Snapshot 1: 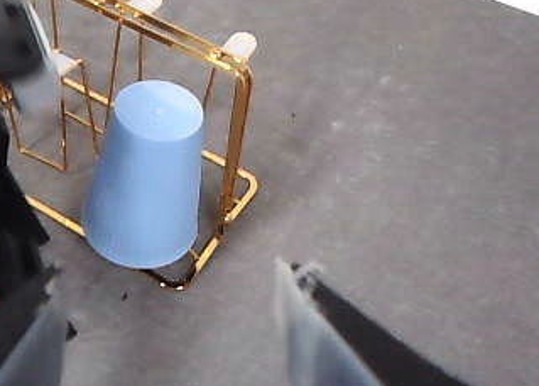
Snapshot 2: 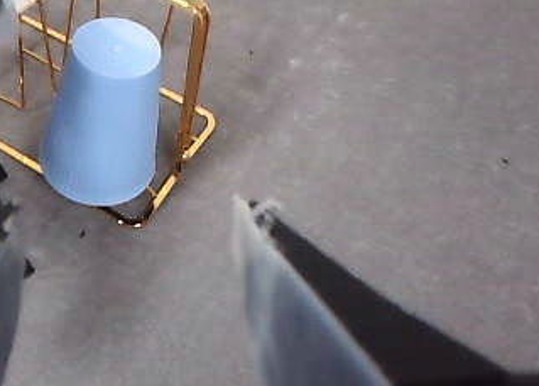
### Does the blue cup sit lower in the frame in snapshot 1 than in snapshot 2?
yes

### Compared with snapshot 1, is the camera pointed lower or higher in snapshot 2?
lower

